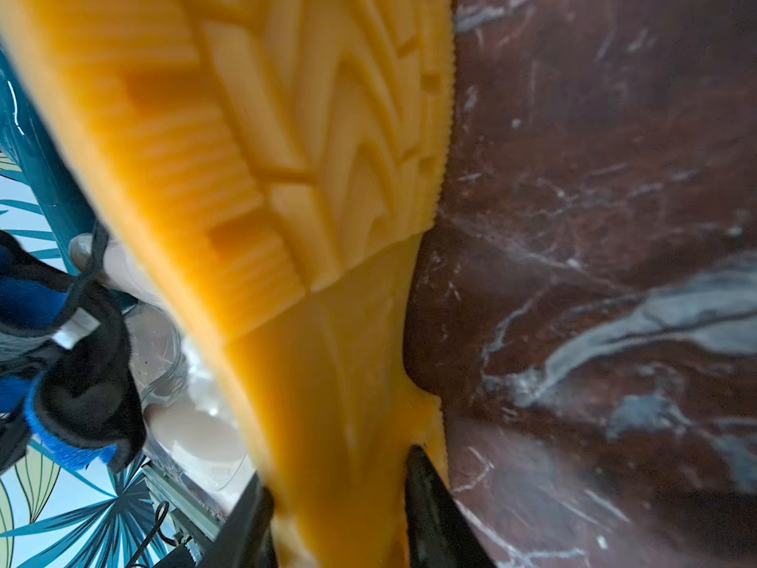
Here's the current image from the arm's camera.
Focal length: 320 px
Is the cloth located at [18, 299] on the gripper's right or left side?
Should be left.
Please estimate how far the cloth located at [18, 299] lies ahead of the gripper tips along its pointing axis.
Approx. 11.4 cm.
